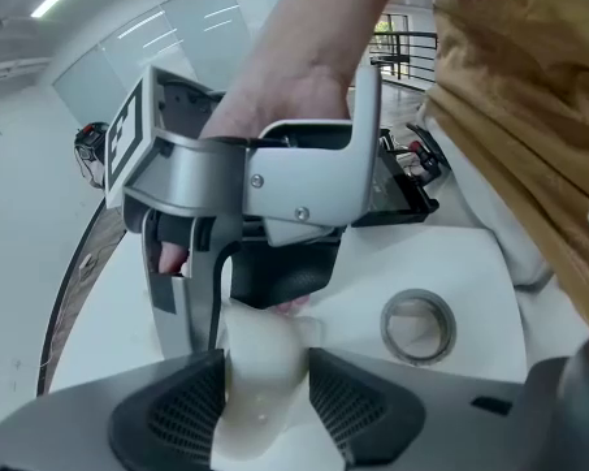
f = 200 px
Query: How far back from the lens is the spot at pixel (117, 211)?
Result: 223.5 centimetres.
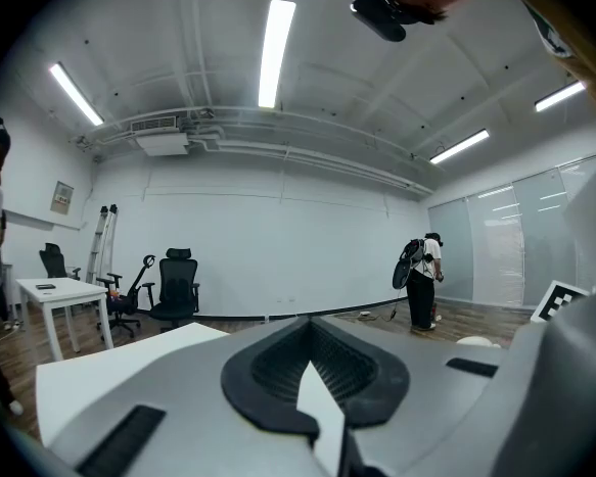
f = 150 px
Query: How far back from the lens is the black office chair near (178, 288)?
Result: 165.8 centimetres.
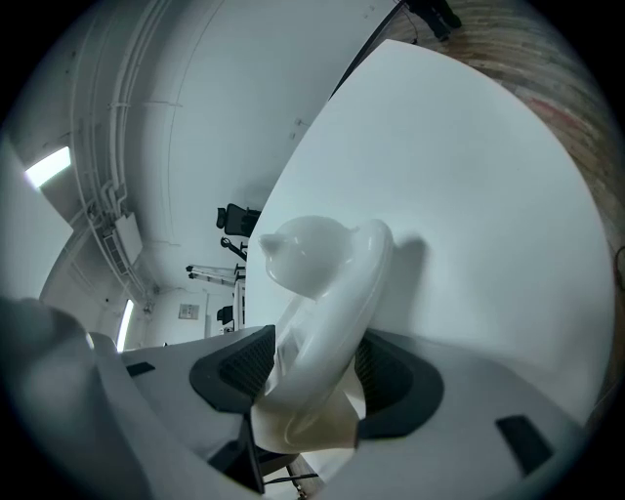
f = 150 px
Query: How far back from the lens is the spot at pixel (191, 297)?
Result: 324.1 centimetres.
